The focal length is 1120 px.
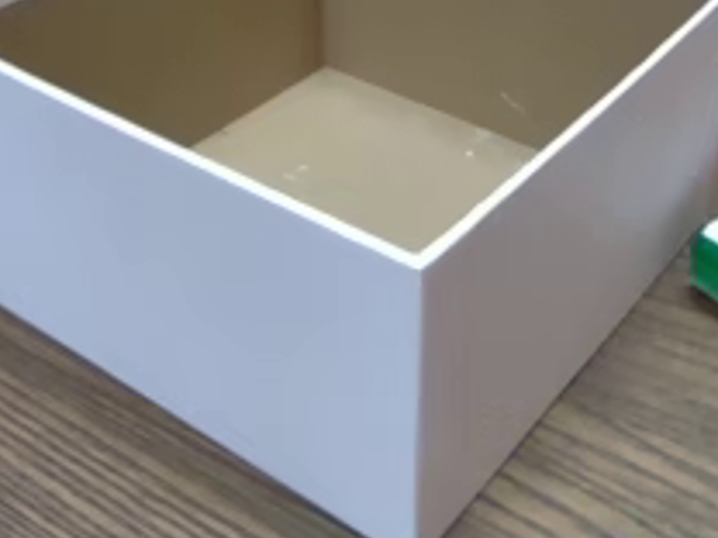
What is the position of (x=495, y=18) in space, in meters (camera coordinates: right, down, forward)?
(0.052, -0.095, 0.417)

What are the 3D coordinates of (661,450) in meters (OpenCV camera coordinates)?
(0.089, 0.052, 0.327)

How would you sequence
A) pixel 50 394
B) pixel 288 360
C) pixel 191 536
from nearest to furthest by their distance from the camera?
pixel 288 360 → pixel 191 536 → pixel 50 394

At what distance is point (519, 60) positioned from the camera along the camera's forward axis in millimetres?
420

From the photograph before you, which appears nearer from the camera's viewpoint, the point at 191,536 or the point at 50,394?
the point at 191,536

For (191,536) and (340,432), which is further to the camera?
(191,536)

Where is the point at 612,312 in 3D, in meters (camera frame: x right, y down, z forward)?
(0.081, 0.013, 0.353)

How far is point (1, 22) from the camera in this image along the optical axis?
0.35 meters

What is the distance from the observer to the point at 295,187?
1.397 feet

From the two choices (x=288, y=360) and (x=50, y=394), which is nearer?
(x=288, y=360)

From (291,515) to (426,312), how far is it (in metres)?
0.10

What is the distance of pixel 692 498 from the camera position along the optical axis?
12.35 inches

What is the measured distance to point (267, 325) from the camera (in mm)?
279

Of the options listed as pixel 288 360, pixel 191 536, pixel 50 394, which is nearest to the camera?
pixel 288 360

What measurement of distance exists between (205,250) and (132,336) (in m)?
0.06

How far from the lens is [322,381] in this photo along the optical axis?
276 mm

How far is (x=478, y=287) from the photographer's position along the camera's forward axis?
258mm

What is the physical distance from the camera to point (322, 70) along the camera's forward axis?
0.49 metres

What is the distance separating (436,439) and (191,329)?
73 mm

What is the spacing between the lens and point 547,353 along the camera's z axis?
31.8cm

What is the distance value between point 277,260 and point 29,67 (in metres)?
0.15

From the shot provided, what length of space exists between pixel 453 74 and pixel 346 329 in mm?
214

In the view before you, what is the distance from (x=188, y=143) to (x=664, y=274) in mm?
189
